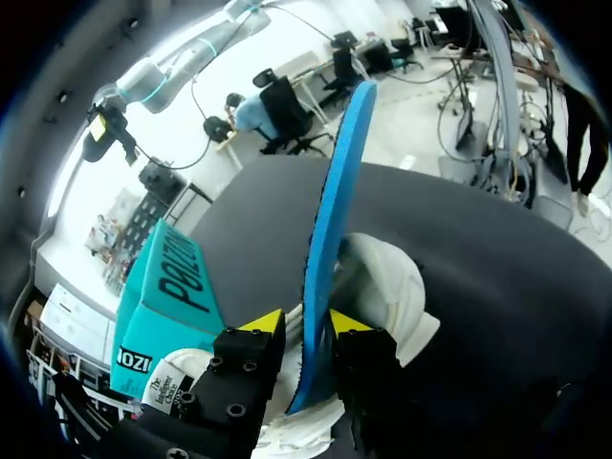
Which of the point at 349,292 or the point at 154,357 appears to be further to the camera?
the point at 154,357

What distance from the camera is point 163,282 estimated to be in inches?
10.57

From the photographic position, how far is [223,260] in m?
0.435

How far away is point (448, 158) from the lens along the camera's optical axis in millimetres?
716

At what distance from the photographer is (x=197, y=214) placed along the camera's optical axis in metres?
2.718

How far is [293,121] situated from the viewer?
1774mm

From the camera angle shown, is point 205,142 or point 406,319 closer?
point 406,319

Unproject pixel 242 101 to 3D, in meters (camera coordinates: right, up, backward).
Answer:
(-0.726, 1.485, -1.805)

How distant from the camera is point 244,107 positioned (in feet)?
5.674

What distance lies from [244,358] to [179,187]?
2656mm

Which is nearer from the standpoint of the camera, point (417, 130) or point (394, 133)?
point (417, 130)

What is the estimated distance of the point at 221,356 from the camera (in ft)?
0.235

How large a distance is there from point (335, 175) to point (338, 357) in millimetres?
77

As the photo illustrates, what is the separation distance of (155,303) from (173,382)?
0.613 feet

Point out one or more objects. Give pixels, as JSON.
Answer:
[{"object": "blue insole", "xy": [337, 220]}]

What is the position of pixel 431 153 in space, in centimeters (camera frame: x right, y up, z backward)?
(94.3, 62.3, -123.6)

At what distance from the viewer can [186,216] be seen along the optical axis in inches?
103.30

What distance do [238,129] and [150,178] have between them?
1.221 metres
